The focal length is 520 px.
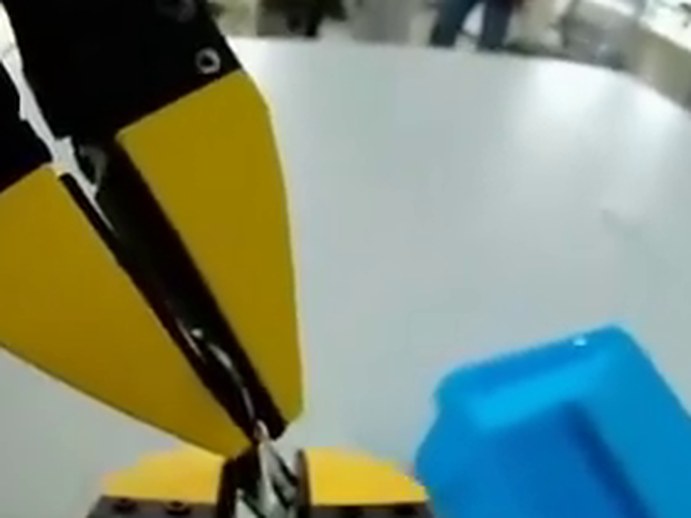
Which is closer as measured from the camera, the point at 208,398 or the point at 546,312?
the point at 208,398

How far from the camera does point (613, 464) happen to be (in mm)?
244

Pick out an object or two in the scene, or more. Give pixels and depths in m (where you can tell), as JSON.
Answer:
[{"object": "container", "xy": [603, 506], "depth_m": 0.229}, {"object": "thin metal strip", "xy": [262, 469]}]

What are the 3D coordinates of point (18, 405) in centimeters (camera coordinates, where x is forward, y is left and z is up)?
(21.3, 15.4, -7.7)

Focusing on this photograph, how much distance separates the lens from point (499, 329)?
0.325 metres

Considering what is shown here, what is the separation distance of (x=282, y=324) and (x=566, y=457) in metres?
0.238

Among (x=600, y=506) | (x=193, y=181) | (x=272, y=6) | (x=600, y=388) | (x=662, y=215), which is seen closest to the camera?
(x=193, y=181)

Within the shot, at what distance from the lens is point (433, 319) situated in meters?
0.322

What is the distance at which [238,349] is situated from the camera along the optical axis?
0.077 meters

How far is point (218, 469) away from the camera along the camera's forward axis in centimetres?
9.3

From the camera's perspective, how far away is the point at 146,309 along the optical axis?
0.068 meters

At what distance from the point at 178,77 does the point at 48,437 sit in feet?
0.685

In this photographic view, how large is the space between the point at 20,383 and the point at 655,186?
2.093ft

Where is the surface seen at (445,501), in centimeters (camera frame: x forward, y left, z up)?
(21.9, -4.8, -11.0)

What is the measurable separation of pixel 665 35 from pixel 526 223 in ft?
8.450

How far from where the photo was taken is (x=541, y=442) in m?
0.258

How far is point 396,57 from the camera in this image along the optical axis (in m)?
0.715
